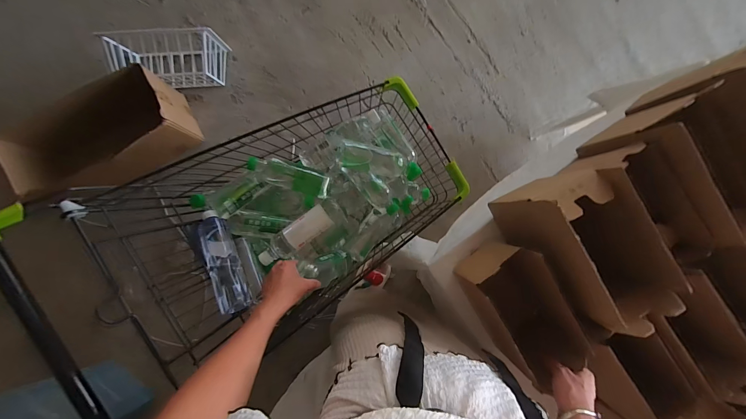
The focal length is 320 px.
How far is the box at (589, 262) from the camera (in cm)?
57.8
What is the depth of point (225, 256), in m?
0.682
